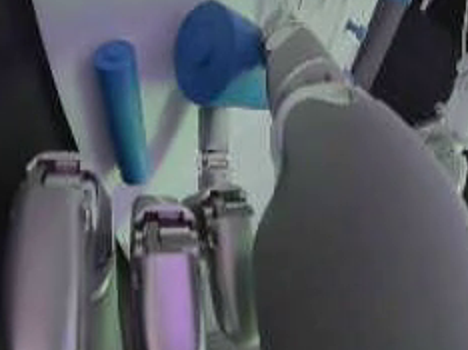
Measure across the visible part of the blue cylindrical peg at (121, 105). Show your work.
Actual span ≈ 4.8 cm
Endpoints: (111, 40), (135, 184)
Span in pixels = sqrt((135 - 111)^2 + (184 - 40)^2) = 146 px
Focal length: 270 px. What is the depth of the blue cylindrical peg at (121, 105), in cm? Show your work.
Depth = focal length * actual span / span in pixels = 270 * 4.8 / 146 = 8.9 cm
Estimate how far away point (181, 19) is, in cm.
10.2
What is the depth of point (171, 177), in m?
0.157
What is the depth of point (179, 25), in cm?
10.3
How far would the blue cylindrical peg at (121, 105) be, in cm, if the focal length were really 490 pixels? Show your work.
Depth = focal length * actual span / span in pixels = 490 * 4.8 / 146 = 16.1 cm
